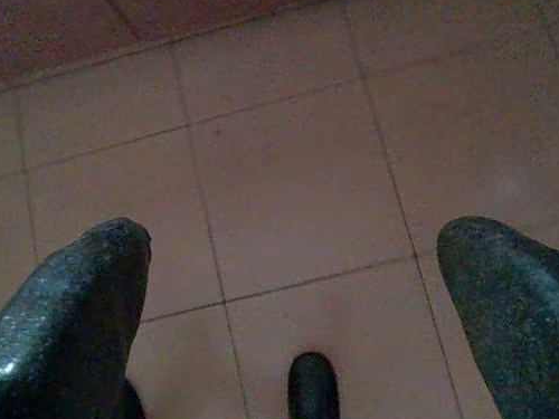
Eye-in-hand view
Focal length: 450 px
camera range to the spot at pixel (394, 409)	632 mm.
viewer distance to the spot at pixel (55, 188)	768 mm.
sensor-to-spot at pixel (135, 317) distance	88 mm.
the spot at pixel (437, 51)–the spot at pixel (227, 13) distance	345 mm.
